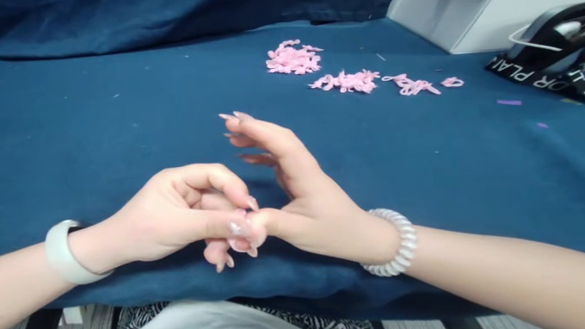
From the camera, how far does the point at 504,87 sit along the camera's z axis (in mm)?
499

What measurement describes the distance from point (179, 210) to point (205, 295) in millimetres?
118

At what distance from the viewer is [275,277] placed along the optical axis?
221 millimetres

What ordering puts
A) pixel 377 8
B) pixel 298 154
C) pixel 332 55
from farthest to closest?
pixel 377 8, pixel 332 55, pixel 298 154

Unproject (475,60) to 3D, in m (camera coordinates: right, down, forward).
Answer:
(0.298, -0.237, 0.571)

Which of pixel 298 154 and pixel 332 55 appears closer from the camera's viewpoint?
pixel 298 154

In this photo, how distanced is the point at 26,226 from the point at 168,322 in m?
0.233

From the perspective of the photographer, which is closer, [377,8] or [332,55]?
[332,55]

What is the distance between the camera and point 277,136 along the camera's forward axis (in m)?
0.157

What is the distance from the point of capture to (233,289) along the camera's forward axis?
21.1cm

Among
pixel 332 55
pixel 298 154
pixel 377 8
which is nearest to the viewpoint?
pixel 298 154

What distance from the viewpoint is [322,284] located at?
0.745ft

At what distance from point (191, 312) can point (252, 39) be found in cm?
68.1

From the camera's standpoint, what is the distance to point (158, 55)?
1.703 feet

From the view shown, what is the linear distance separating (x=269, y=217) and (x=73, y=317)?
37.48 inches

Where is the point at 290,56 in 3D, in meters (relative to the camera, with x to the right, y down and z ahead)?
(-0.008, -0.256, 0.502)

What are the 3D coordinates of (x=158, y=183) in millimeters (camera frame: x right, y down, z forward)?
(-86, 16, 162)

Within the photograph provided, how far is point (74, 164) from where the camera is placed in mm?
267

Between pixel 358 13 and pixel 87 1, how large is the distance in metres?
0.567

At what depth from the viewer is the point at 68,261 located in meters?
0.142

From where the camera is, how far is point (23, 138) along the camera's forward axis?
289 millimetres

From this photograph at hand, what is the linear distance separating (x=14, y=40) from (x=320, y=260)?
0.780m
